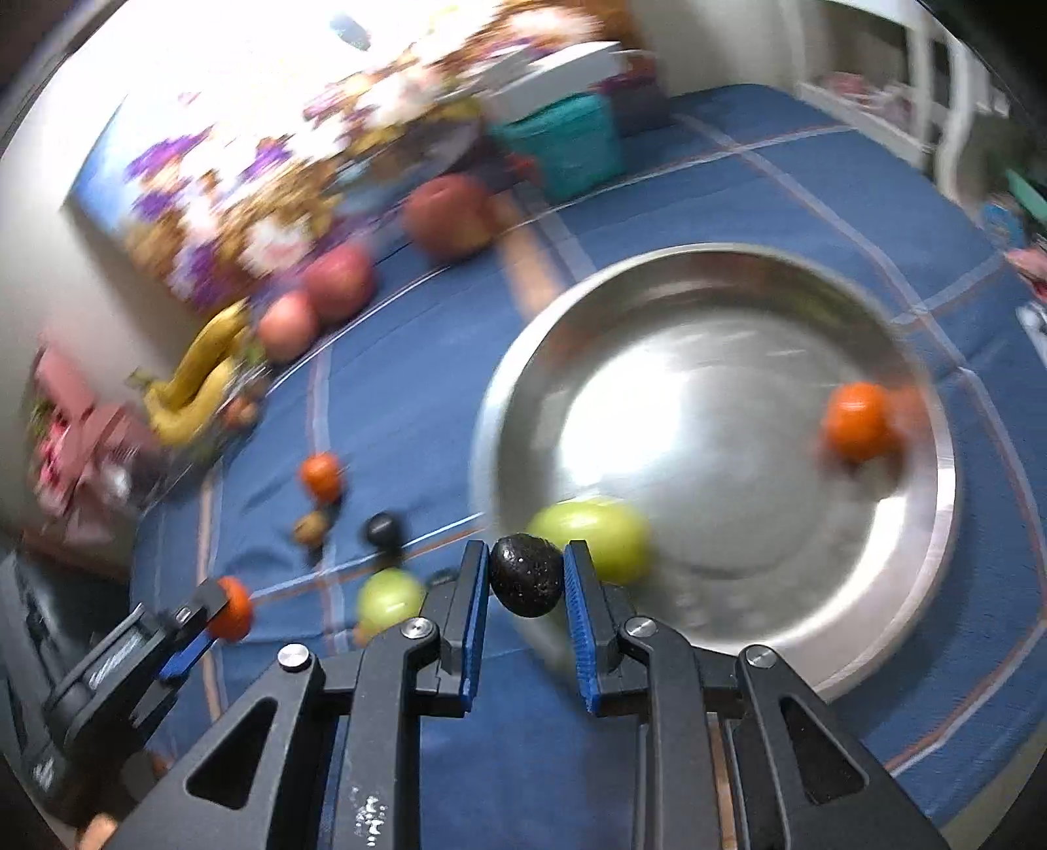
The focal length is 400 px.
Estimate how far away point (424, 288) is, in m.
0.32
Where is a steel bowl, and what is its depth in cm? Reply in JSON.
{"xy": [720, 275], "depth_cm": 19.2}
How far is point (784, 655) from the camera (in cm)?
12.5
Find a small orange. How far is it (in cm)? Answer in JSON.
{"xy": [858, 422], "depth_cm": 12.9}
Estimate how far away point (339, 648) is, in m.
0.22
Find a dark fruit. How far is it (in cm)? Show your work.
Location: (527, 574)
Edges: (526, 533), (526, 618)
Apparent size = 618 - 533 = 85 px
Physical size ≈ 2.6 cm
Depth = focal length · physical size / apparent size = 400 · 2.6 / 85 = 12.2 cm
